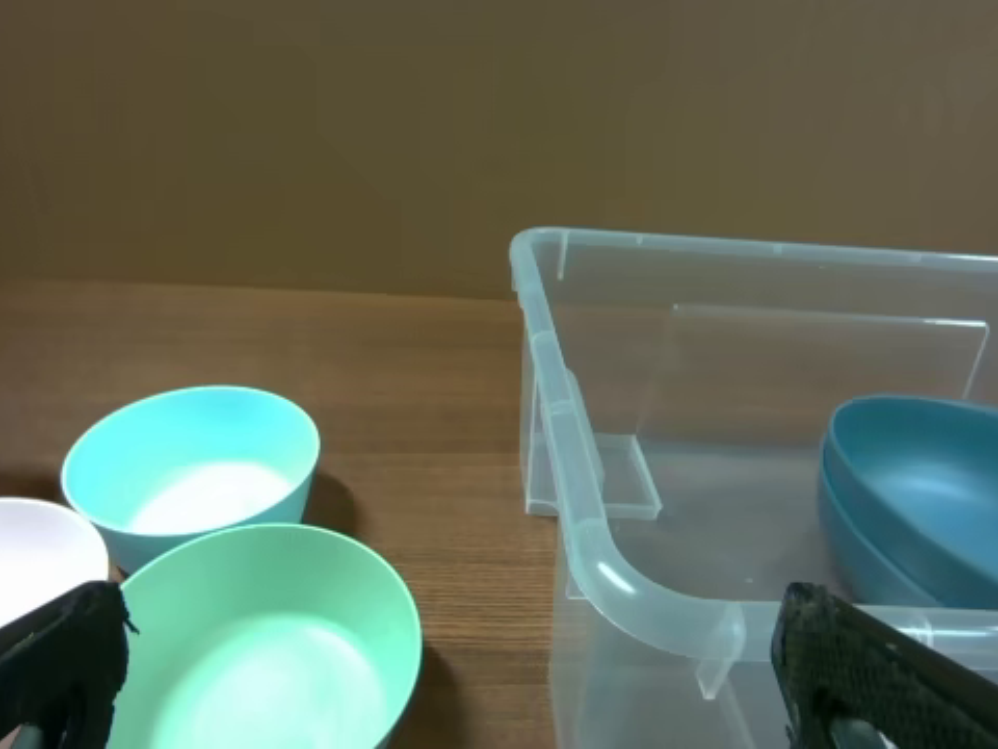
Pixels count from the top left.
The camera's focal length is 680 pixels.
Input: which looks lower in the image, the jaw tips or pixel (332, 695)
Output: pixel (332, 695)
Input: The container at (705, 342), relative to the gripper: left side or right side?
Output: right
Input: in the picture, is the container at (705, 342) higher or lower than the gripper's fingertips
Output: higher
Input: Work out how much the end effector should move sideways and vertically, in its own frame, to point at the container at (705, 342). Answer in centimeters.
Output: right by 14.7, then down by 8.4
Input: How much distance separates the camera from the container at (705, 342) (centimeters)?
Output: 39.5
